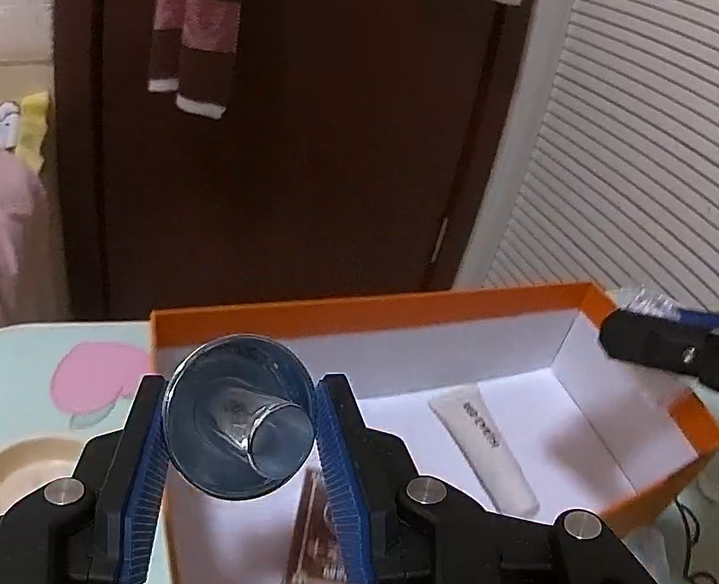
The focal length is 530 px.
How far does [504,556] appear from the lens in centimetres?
7.3

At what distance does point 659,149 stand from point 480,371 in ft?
1.99

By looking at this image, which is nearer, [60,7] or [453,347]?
[453,347]

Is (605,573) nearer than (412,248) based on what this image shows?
Yes

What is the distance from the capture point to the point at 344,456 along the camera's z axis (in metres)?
0.09

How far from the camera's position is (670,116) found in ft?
2.13

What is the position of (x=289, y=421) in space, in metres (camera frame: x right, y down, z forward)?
(-0.014, 0.027, 0.108)

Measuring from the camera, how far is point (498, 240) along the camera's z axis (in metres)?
1.07

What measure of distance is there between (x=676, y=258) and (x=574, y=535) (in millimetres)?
747

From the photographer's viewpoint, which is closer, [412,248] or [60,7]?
[60,7]

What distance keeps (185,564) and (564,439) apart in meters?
0.20

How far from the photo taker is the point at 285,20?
69.3 centimetres

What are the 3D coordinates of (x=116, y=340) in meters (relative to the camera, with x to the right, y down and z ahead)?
(-0.131, 0.028, 0.264)

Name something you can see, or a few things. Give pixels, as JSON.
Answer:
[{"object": "clear cup", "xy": [241, 428]}]

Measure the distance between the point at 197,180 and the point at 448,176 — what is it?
1.539 ft

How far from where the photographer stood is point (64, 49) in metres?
0.59

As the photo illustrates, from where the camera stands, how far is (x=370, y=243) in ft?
3.29

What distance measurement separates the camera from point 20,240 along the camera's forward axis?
479 millimetres
